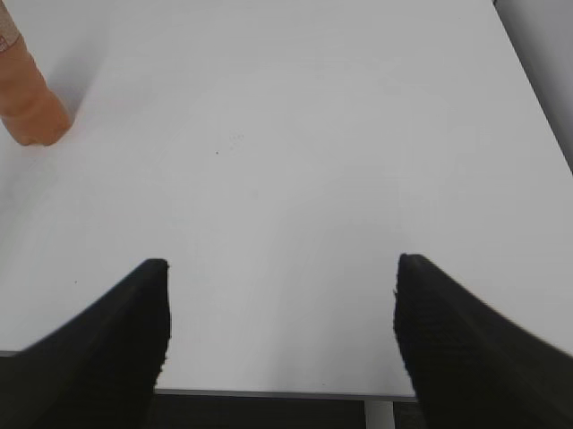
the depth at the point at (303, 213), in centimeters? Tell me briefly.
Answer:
The depth is 42.5 cm.
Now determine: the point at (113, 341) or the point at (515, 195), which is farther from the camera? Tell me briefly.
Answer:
The point at (515, 195), by depth.
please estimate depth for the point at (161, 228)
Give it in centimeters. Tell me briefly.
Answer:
The point at (161, 228) sits about 41.8 cm away.
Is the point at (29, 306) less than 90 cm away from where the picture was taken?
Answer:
Yep.
